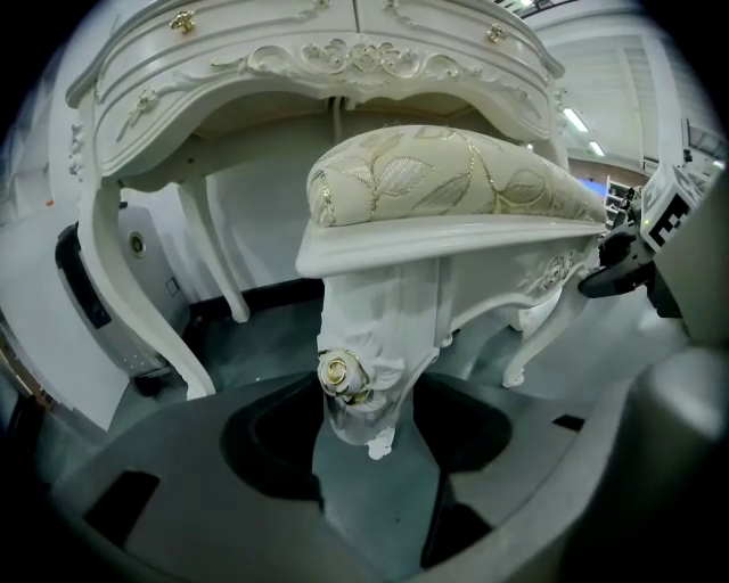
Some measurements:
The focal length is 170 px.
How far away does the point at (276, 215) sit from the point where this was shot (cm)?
About 51.2 centimeters from the camera.

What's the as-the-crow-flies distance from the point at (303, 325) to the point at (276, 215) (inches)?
Straight line: 15.2 inches.

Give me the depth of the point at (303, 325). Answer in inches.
Roughly 22.7 inches.

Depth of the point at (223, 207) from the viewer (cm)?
The camera is 44.5 centimeters from the point at (223, 207).

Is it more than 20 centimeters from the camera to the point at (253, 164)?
Yes.

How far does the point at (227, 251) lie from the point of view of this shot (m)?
The camera is 0.519 meters from the point at (227, 251).

